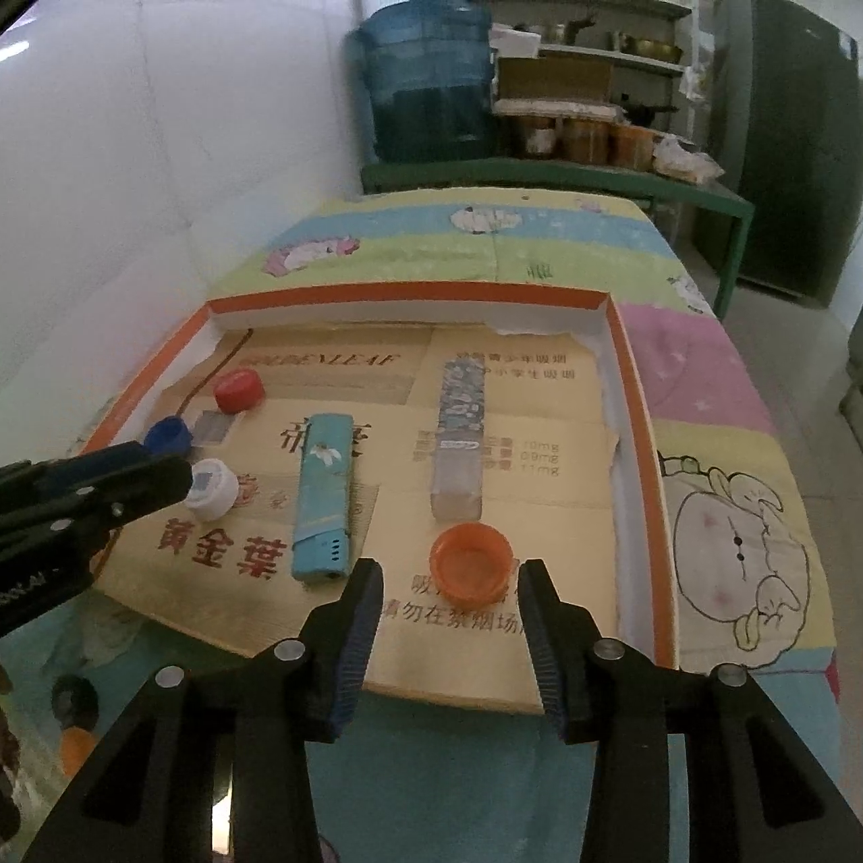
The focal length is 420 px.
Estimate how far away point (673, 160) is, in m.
0.580
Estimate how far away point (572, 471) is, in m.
0.184
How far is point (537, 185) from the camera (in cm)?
67.6
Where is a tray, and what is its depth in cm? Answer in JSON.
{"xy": [635, 432], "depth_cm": 17.0}
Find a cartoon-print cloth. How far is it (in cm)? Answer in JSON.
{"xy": [731, 512], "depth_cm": 16.5}
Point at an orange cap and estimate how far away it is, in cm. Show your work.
Pixel: (471, 563)
Endpoints: (453, 525), (492, 605)
Size in pixels = sqrt((492 - 453)^2 + (605 - 525)^2) = 89 px
Real size: about 3.3 cm
Distance = focal length * real size / size in pixels = 420 * 3.3 / 89 = 15.6 cm
